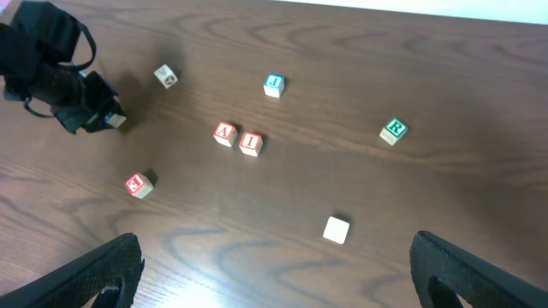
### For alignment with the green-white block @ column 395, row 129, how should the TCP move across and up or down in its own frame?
To center the green-white block @ column 395, row 129 on the tool axis, the gripper moves 0.205m right and 0.087m down.

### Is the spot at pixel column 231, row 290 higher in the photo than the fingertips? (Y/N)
N.

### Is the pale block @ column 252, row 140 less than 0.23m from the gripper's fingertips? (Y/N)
N

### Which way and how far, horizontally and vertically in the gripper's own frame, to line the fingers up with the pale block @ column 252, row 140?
Aligning the claw with the pale block @ column 252, row 140 in gripper coordinates takes 0.036m left and 0.112m down.

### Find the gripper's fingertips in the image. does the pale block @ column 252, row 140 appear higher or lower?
In the image, the pale block @ column 252, row 140 appears higher than the gripper's fingertips.

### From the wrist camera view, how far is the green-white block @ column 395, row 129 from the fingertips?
The green-white block @ column 395, row 129 is located 0.431m from the end effector's fingertips.

